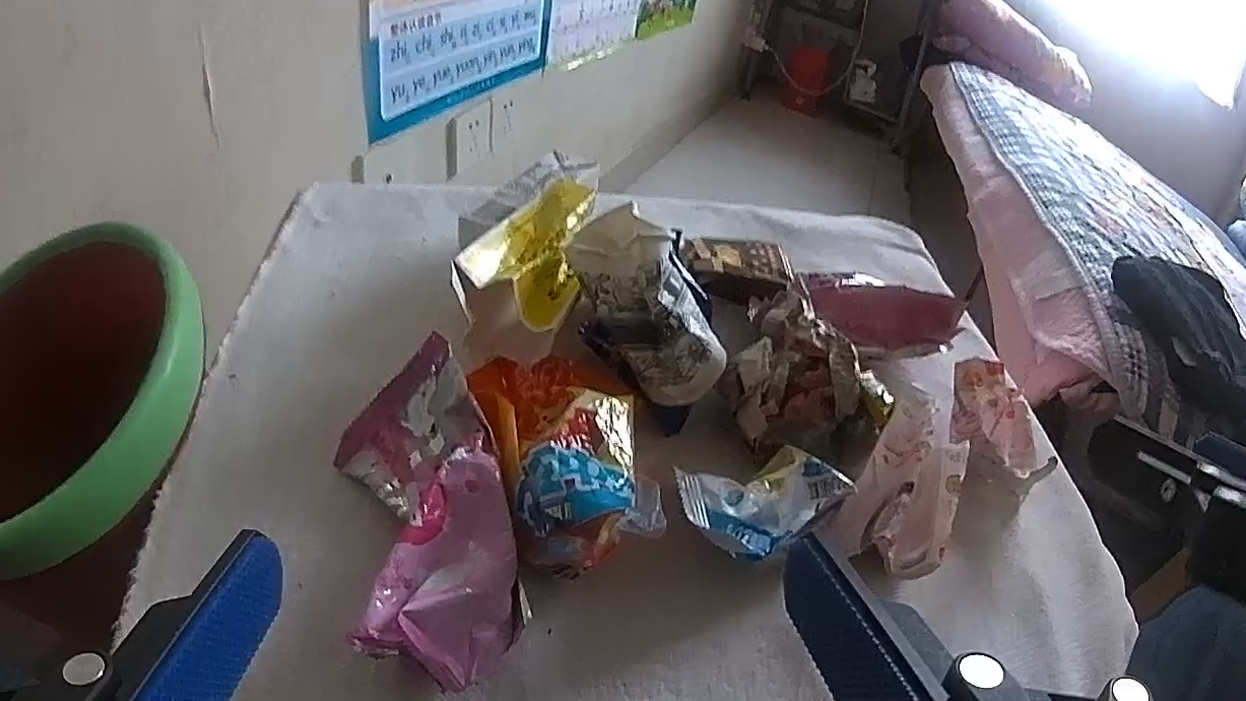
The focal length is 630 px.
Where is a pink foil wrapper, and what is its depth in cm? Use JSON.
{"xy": [445, 601], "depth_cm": 19.7}
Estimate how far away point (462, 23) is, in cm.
69.0
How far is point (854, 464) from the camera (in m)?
0.293
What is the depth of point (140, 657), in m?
0.067
